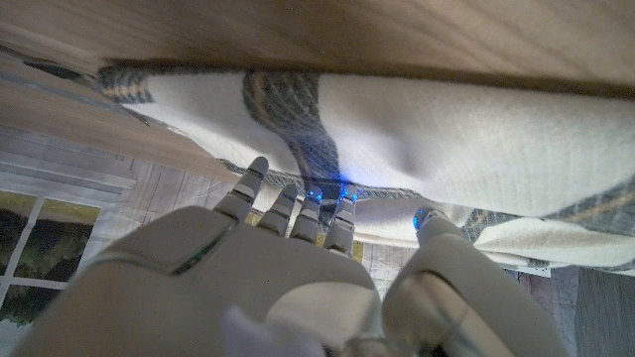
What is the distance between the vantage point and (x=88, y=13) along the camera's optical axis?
10.2cm

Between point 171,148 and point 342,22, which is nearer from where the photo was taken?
point 342,22

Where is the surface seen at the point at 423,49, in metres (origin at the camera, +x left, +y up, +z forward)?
(-0.038, 0.047, 0.082)

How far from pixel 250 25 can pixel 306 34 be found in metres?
0.023

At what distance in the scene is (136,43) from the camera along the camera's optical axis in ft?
0.378

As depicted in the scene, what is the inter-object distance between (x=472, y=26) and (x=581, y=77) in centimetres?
4.8

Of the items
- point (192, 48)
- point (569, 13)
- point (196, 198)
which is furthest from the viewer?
point (196, 198)

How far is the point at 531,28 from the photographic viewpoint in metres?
0.068

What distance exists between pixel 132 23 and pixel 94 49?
48 mm

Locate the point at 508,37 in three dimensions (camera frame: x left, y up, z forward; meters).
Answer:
(-0.061, 0.045, 0.072)

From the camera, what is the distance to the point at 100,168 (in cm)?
41.1

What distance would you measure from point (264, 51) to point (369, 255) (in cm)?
51.7

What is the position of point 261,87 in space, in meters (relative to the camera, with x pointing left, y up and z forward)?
(0.029, 0.044, 0.107)

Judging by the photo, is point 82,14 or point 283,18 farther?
point 82,14

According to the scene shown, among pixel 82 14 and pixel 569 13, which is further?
pixel 82 14

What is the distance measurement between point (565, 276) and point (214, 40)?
1117 mm

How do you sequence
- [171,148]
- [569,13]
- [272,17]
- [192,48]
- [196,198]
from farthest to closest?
[196,198]
[171,148]
[192,48]
[272,17]
[569,13]

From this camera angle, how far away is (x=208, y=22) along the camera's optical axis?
3.65 inches

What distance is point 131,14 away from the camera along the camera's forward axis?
0.098 metres

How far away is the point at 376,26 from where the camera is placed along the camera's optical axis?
0.254ft

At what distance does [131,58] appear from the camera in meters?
0.127

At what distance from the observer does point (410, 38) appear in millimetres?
80

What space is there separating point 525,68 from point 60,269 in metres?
0.620
